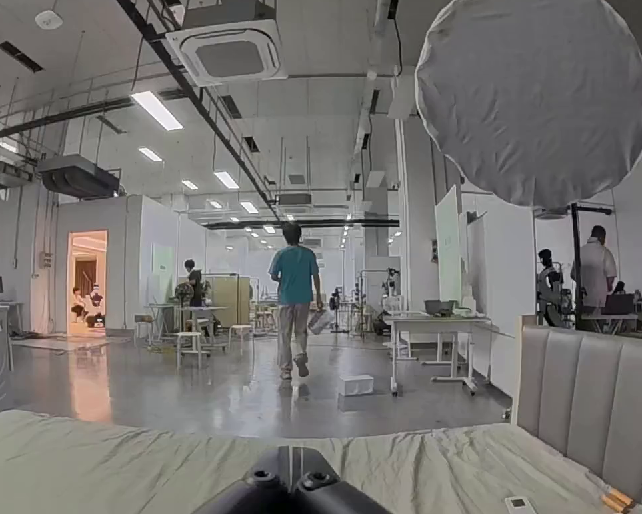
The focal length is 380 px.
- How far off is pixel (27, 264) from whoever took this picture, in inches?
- It's 244.1 in away.
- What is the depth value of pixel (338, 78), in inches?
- The depth is 272.0 in.
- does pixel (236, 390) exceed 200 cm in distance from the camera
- Yes
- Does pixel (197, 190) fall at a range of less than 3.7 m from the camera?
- No
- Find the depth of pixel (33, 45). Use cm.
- 463.8 cm or so.
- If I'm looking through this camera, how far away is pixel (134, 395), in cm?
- About 323.8 cm.
